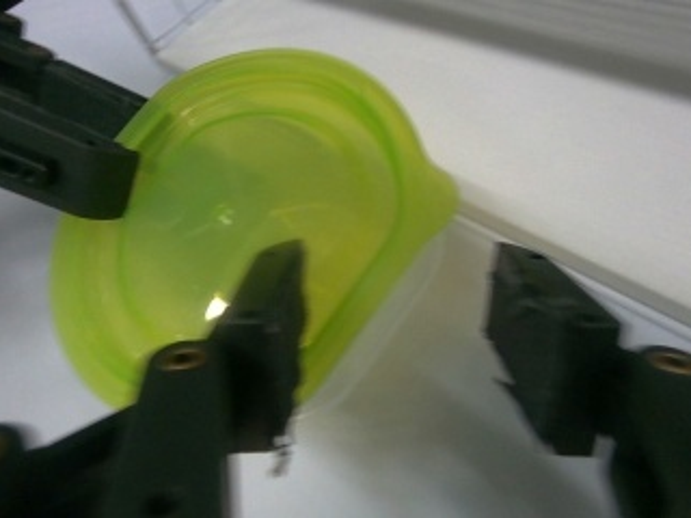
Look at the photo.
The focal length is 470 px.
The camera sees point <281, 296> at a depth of 7.8 cm.
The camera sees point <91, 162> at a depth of 12.4 cm.
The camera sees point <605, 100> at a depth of 17.6 cm.
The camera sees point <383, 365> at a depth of 15.6 cm.
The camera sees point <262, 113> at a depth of 12.9 cm.
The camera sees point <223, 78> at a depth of 13.5 cm.
